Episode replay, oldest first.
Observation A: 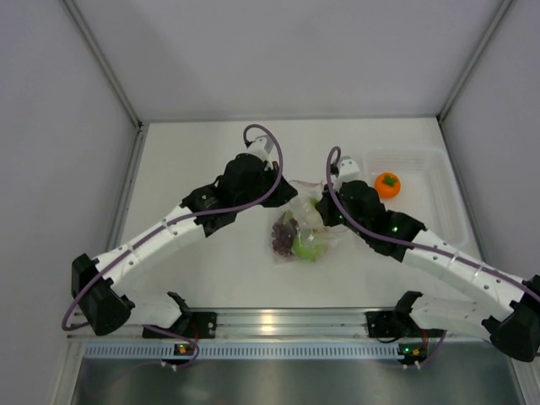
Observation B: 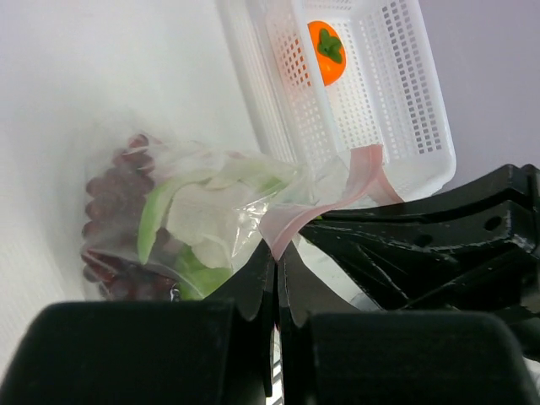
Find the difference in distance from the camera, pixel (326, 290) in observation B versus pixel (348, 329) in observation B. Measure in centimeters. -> 5.7 centimeters
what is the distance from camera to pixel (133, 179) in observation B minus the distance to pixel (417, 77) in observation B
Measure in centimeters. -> -20.1 centimeters
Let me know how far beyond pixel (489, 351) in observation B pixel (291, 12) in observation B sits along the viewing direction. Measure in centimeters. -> 34.8 centimeters
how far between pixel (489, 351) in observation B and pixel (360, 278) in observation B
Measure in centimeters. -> 18.6 centimeters
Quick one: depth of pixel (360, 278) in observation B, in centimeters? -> 21.1 centimeters
